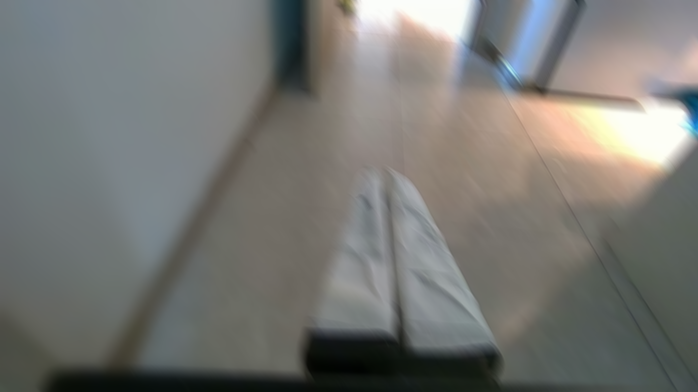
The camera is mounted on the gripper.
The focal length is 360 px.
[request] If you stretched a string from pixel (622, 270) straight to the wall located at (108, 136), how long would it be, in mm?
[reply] 1374
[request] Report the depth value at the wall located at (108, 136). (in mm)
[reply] 631
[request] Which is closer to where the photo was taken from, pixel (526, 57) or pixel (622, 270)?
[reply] pixel (622, 270)
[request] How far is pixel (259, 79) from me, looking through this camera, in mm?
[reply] 1501
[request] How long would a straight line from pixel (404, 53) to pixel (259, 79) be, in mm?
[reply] 1220
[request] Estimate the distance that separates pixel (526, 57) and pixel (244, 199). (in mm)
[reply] 1744
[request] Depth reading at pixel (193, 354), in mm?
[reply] 782
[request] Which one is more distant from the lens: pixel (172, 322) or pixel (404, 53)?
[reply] pixel (404, 53)
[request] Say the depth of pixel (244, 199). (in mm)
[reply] 1162
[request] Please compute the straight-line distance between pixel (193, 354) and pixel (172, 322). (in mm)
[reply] 102
